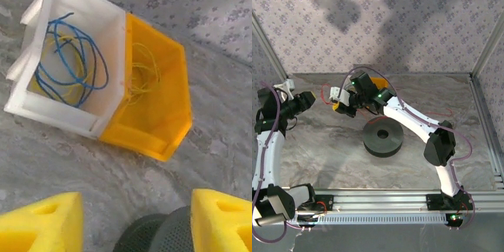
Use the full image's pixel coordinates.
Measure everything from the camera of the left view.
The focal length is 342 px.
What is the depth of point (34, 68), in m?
0.358
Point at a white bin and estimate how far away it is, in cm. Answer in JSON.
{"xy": [55, 115], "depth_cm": 38.9}
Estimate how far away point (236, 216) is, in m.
0.073
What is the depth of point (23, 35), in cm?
45.4
